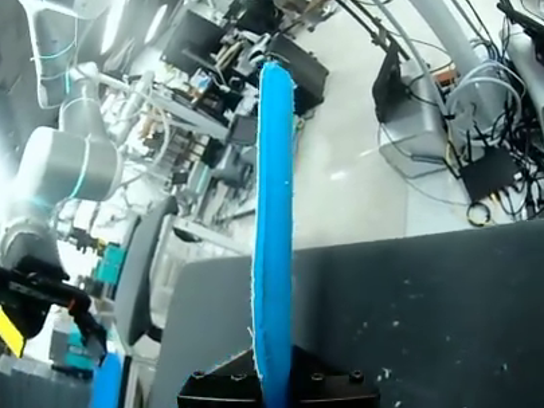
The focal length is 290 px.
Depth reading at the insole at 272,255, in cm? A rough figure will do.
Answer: ~8cm.
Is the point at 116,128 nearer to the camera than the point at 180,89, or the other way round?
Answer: The point at 116,128.
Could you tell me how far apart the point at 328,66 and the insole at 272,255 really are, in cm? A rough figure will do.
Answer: ~250cm.
